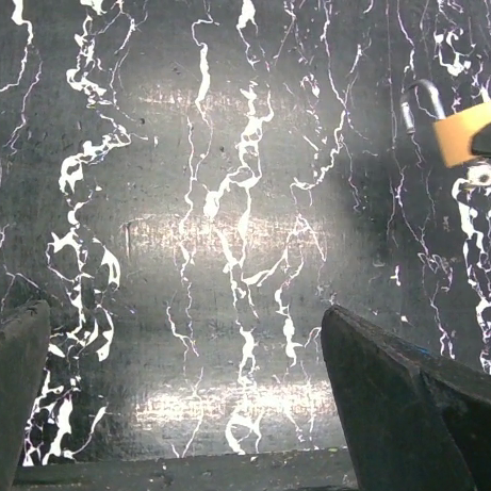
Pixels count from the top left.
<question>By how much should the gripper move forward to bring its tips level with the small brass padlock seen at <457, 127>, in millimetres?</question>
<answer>About 165 mm.</answer>
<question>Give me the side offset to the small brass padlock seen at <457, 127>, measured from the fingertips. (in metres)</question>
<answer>Right: 0.170 m.</answer>
